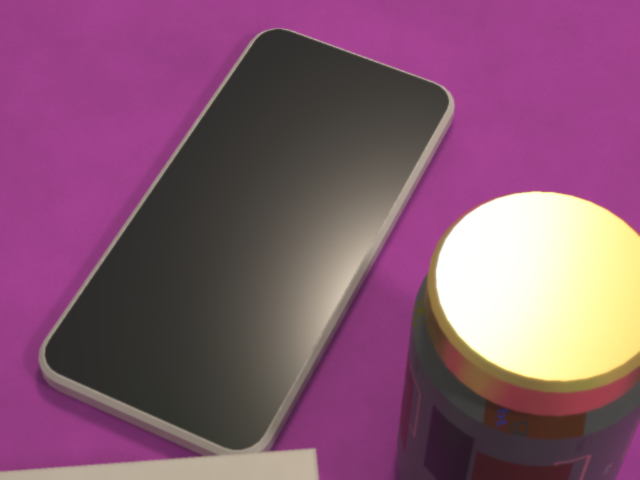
The phone seen at column 249, row 246 is it farther from camera than the jar seen at column 525, row 345?
Answer: yes
The point at column 80, row 381 is it farther from camera than the point at column 609, row 265?
Answer: yes
Estimate the camera's range to the point at column 443, row 440. A rough figure will do.
Answer: roughly 36 cm
How far back from the lens is the point at column 88, row 379? A rough figure will do.
Answer: roughly 42 cm
Depth estimate for the point at column 471, row 36, please. A rough figure will do.
Answer: roughly 52 cm
How far does the camera sit from the point at column 370, row 143? A rough figure will do.
Answer: roughly 48 cm
camera to the point at column 185, row 195 distance pls
A rough figure will do.
Answer: roughly 46 cm
Quick check: how far is the point at column 88, row 379 from the phone seen at column 249, row 246? A rough figure will do.
Answer: roughly 7 cm
